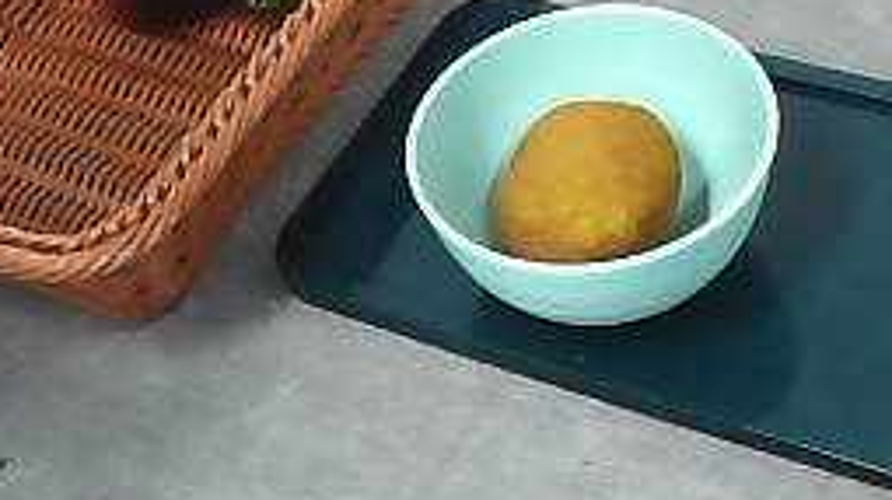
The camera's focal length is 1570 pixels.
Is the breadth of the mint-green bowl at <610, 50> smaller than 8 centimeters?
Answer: No
